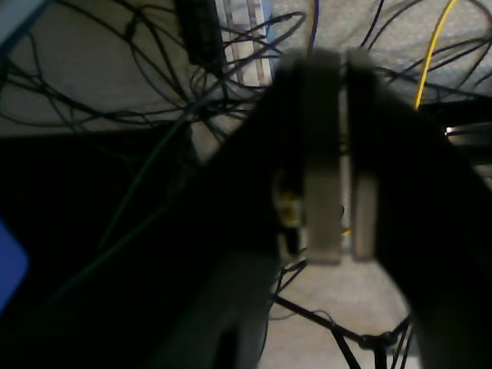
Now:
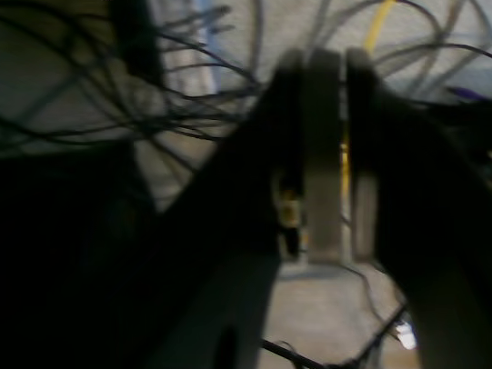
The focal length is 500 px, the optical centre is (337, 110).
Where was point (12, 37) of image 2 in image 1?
[80, 23]
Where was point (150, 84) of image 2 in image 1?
[209, 72]
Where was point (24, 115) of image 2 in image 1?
[88, 96]
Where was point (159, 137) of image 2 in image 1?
[214, 120]
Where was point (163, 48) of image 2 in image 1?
[224, 40]
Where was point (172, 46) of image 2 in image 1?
[233, 39]
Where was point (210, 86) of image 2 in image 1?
[266, 74]
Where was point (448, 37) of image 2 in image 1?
out of view
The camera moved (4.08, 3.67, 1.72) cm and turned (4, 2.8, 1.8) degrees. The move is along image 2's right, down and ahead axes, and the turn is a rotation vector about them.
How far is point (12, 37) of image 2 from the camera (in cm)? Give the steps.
In image 1: (80, 23)
Lens distortion: small
Without the rotation = (80, 23) rotated by (-4, -2.8, -1.8) degrees = (49, 65)
Disparity in x = 49 - 12 = 37 px
Pixels from centre = 49 - 337 = -288 px
Depth = (focal length · move right - pixels from centre · move ahead) / disparity = (500 · 4.08 - (-288) · 1.72) / 37 = (2040 - (-495.36)) / 37 = 2535.36 / 37 = 68.5 cm
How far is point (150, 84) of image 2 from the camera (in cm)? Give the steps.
In image 1: (209, 72)
Lens distortion: small
Without the rotation = (209, 72) rotated by (-4, -2.8, -1.8) degrees = (182, 111)
Disparity in x = 182 - 150 = 32 px
Pixels from centre = 182 - 337 = -155 px
Depth = (focal length · move right - pixels from centre · move ahead) / disparity = (500 · 4.08 - (-155) · 1.72) / 32 = (2040 - (-266.6)) / 32 = 2306.6 / 32 = 72.1 cm
